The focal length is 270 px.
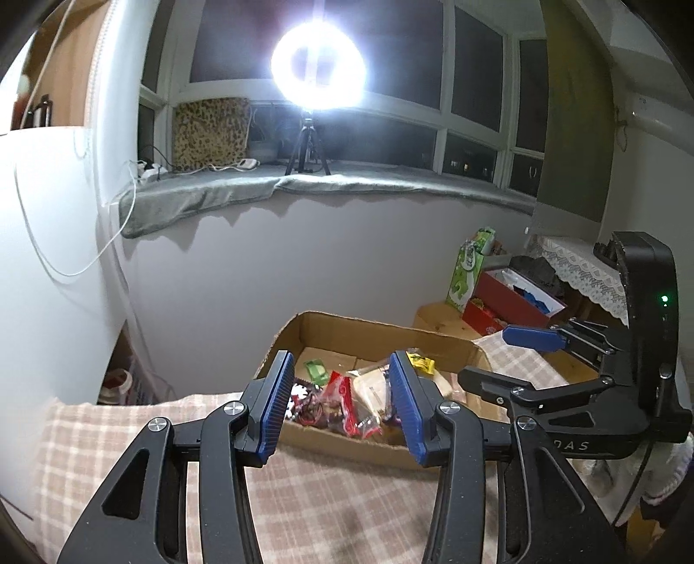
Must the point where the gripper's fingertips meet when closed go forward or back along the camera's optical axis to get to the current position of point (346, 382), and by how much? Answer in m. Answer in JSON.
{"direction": "forward", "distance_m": 0.106}

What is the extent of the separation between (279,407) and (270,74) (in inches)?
55.74

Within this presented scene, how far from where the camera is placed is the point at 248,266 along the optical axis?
647 millimetres

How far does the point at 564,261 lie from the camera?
2.953 ft

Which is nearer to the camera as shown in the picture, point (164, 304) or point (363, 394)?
point (363, 394)

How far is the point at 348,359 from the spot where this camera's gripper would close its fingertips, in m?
0.242

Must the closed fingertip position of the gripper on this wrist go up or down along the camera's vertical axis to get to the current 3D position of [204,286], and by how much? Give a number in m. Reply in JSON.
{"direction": "up", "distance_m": 0.042}

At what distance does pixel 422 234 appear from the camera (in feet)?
2.632

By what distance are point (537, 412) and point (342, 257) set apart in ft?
2.169

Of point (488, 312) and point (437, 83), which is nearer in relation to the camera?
point (488, 312)

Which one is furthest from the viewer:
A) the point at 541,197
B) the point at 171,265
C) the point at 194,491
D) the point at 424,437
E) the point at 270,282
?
the point at 541,197

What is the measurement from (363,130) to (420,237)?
0.863m

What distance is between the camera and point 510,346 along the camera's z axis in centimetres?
40.9

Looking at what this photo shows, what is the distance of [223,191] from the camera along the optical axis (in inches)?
21.09

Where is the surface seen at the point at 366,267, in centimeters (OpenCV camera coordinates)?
(7.0, -6.2, 78.3)

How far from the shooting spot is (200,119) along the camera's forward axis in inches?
35.48

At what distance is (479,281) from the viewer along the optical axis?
2.764 ft

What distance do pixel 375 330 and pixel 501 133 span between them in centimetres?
213.9

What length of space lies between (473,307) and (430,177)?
660 mm

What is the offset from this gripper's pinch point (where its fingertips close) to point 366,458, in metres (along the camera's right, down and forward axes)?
(0.024, 0.130, 0.091)

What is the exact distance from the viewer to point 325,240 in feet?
2.275

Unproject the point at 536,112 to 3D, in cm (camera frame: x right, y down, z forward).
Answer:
(153.9, -139.5, 133.4)

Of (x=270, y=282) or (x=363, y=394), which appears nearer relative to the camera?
(x=363, y=394)

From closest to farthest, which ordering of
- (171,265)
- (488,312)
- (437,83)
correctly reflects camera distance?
(171,265), (488,312), (437,83)

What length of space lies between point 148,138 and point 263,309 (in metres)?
0.985

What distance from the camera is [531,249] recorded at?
3.503 ft

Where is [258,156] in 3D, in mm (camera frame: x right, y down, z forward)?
(-363, -576, 1021)
